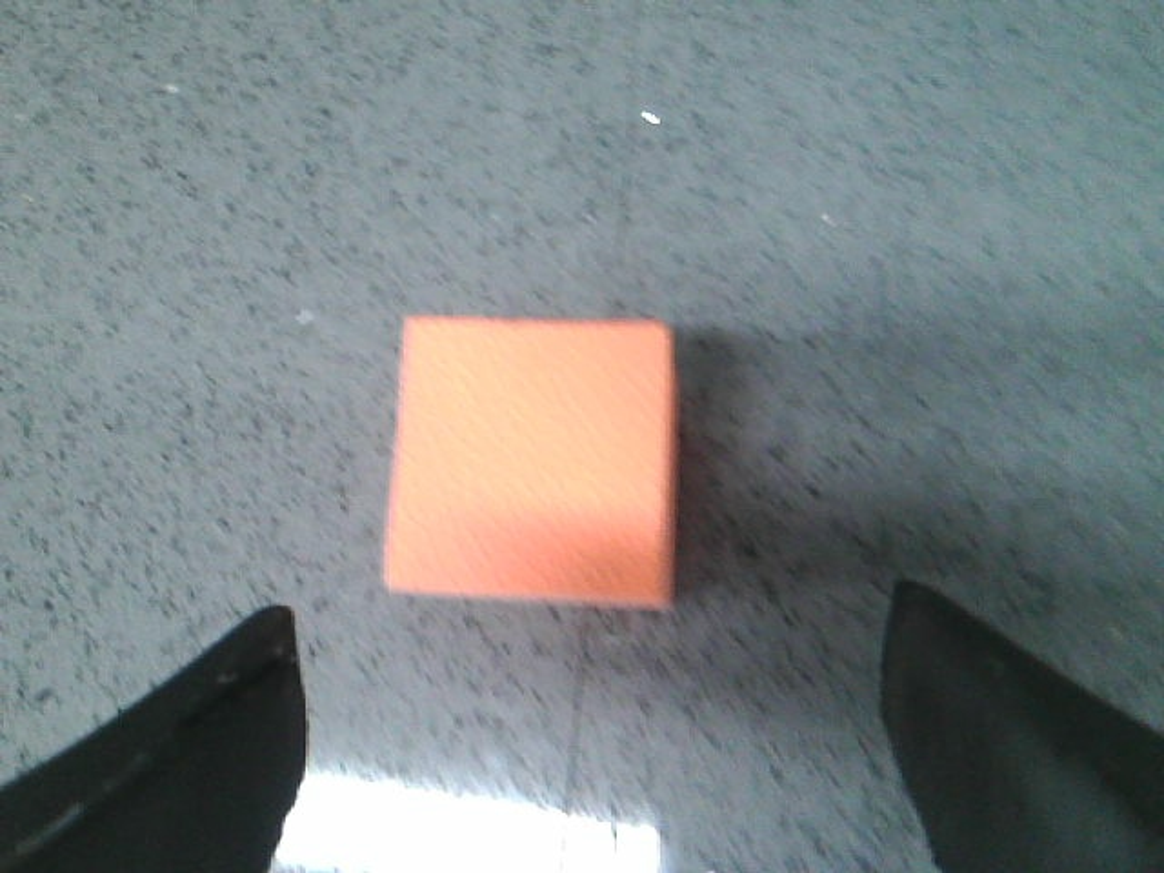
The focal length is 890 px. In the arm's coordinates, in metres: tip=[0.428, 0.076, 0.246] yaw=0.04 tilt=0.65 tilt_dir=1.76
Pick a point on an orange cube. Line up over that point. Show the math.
Orange cube: pixel (535, 462)
Spot straight below the gripper: (652, 667)
Offset right in the image: about -0.020 m
Offset up in the image: about 0.043 m
Image right, in the arm's axes = (cos(yaw), sin(yaw)) = (cos(0.04), sin(0.04)) = (0.999, 0.040)
Image up, in the arm's axes = (-sin(yaw), cos(yaw)) = (-0.040, 0.999)
Move = offset right * image right + offset up * image up = -0.020 * (0.999, 0.040) + 0.043 * (-0.040, 0.999) = (-0.022, 0.042) m
New position = tip + move = (0.428, 0.076) + (-0.022, 0.042) = (0.406, 0.118) m
Distance to move = sqrt((-0.022)^2 + 0.042^2) = 0.047 m
Lined up to begin with (within 0.02 m)? 0.047 >= 0.02, so no
